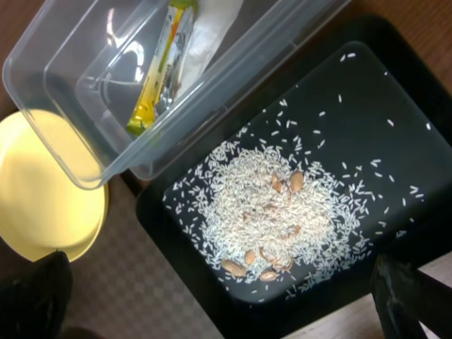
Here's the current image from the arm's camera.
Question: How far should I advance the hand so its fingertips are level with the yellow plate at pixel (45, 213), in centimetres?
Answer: 25.0 centimetres from the fingertips.

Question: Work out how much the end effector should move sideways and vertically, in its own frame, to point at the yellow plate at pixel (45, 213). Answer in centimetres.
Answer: To center the yellow plate at pixel (45, 213) on the tool axis, the gripper moves 21.7 centimetres left and 13.8 centimetres down.

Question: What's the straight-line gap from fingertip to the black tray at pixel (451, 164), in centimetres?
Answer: 25.1 centimetres in a straight line.

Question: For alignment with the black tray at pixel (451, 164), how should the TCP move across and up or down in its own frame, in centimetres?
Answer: In gripper coordinates, pointing the fingers straight at the black tray at pixel (451, 164) calls for a shift of 19.2 centimetres right and 3.0 centimetres down.

